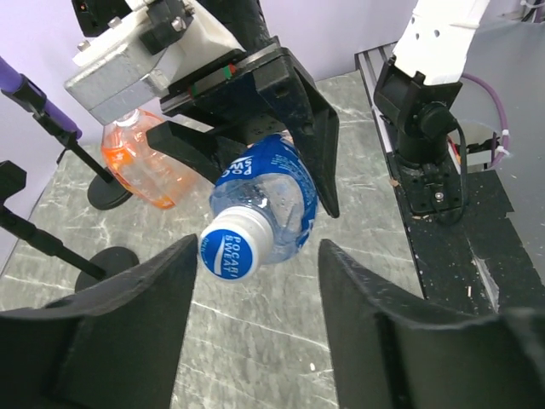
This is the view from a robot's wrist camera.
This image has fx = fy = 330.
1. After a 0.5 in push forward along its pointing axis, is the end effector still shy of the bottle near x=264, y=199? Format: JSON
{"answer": true}
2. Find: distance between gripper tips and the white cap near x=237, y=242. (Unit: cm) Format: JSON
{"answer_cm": 1.1}
